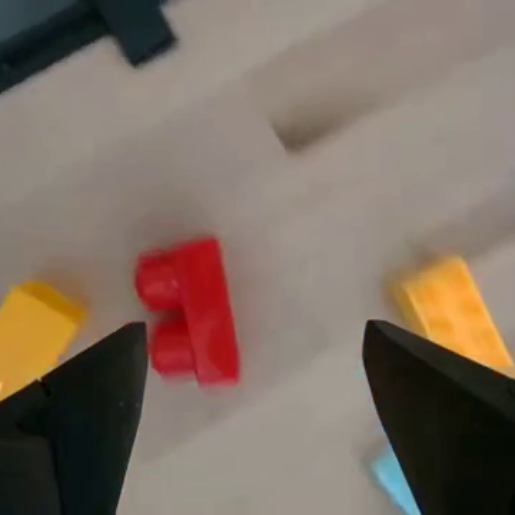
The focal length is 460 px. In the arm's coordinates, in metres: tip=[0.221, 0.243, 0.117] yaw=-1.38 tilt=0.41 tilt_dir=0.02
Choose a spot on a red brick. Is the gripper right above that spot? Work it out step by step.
Red brick: at (185, 309)
Spot straight below the gripper: (219, 313)
Error right in the picture ≈ -0.015 m
Error up in the picture ≈ 0.002 m
Picture right, in the arm's axes = (cos(yaw), sin(yaw)) = (cos(-1.38), sin(-1.38)) = (0.190, -0.982)
Picture up, in the arm's axes = (-sin(yaw), cos(yaw)) = (0.982, 0.190)
Move = error right * picture right + error up * picture up = -0.015 * (0.190, -0.982) + 0.002 * (0.982, 0.190) = (-0.001, 0.015) m
New position = tip + move = (0.221, 0.243) + (-0.001, 0.015) = (0.220, 0.258) m
Length of the move = sqrt((-0.001)^2 + 0.015^2) = 0.015 m
Lined up (within 0.02 m)? 0.015 < 0.02, so yes
